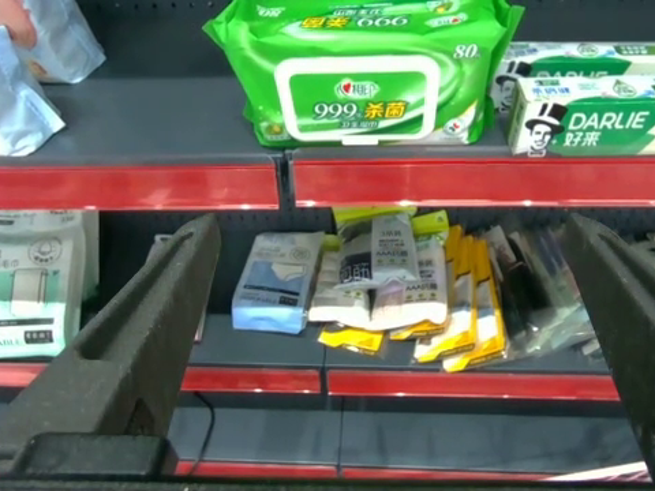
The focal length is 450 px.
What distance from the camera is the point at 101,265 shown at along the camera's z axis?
2.893 feet

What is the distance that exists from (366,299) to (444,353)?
151mm

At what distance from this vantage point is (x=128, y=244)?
903 mm

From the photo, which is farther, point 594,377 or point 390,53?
point 594,377

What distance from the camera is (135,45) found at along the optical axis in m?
0.553

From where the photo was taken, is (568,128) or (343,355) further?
(343,355)

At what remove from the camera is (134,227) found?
0.920 m

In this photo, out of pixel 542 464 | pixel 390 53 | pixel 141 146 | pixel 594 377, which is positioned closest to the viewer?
pixel 390 53

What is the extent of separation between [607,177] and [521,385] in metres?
0.406

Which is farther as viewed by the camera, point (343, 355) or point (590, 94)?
point (343, 355)

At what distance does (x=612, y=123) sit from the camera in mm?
341

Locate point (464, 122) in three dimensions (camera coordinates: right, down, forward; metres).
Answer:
(0.106, -0.097, 0.354)

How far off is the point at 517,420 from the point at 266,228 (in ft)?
2.213

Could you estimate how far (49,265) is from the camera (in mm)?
787

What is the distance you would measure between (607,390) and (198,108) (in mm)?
671

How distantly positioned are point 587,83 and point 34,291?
840 millimetres

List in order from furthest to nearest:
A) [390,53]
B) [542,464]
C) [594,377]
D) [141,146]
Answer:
[542,464], [594,377], [141,146], [390,53]

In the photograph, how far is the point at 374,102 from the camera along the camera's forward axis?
33.6 centimetres

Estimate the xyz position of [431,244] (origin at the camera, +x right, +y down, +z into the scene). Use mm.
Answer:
(169, -1, 749)

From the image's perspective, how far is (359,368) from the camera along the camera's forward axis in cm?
71.1

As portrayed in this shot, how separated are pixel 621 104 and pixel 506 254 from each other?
0.455 metres

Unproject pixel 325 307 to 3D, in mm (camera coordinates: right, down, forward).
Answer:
(-7, 100, 737)

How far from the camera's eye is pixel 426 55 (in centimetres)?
30.8
